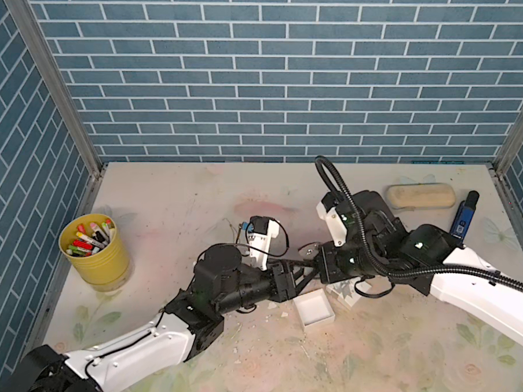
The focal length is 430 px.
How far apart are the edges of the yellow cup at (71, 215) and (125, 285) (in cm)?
19.3
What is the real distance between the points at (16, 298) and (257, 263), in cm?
56.3
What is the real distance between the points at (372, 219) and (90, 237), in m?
0.66
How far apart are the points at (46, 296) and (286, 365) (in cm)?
60.2
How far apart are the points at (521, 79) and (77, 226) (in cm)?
110.8
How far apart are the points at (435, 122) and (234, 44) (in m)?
0.58
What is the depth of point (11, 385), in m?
0.44
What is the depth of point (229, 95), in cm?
109.2
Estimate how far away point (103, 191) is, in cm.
118.3
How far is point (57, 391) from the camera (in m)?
0.47
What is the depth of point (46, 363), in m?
0.45
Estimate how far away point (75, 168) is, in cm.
117.8
